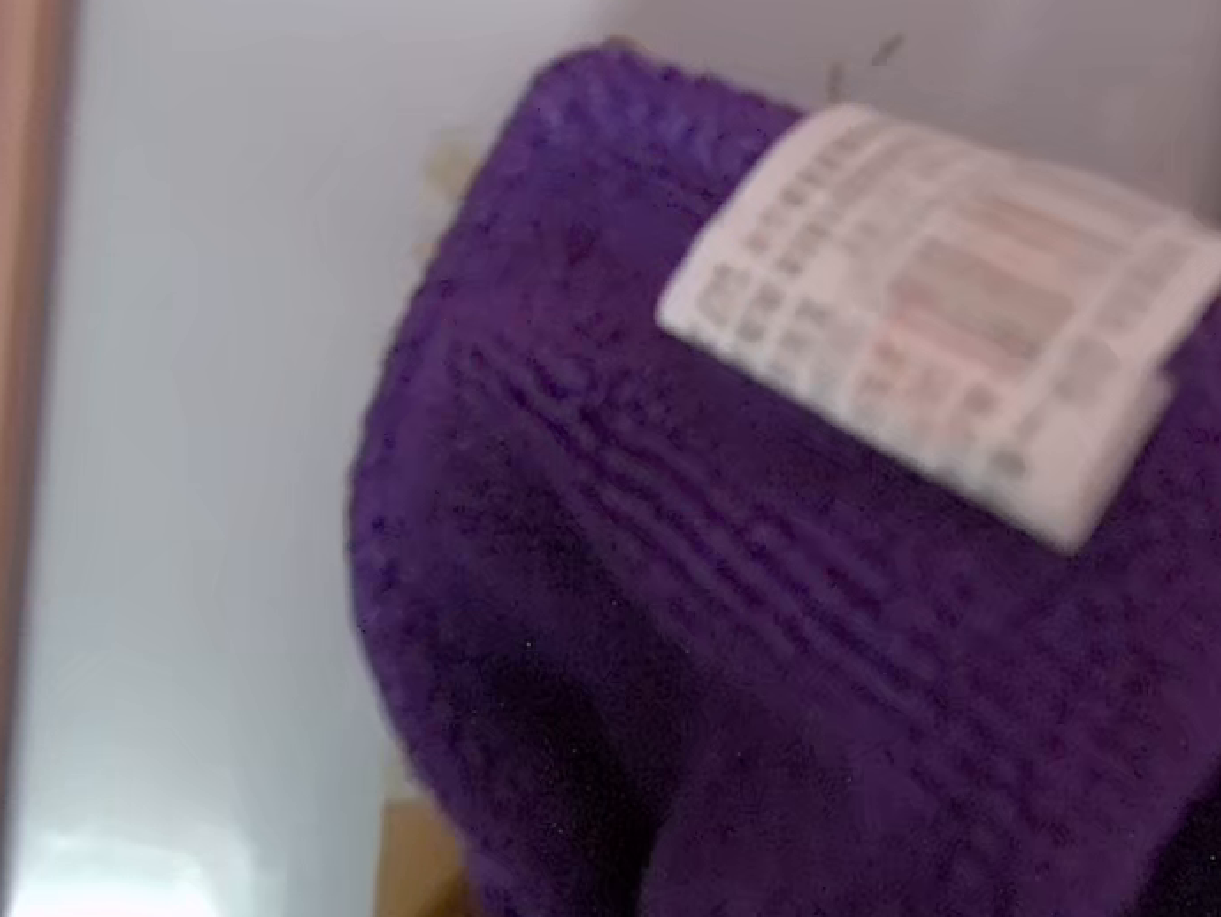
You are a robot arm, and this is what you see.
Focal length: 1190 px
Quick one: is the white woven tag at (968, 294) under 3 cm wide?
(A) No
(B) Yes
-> B
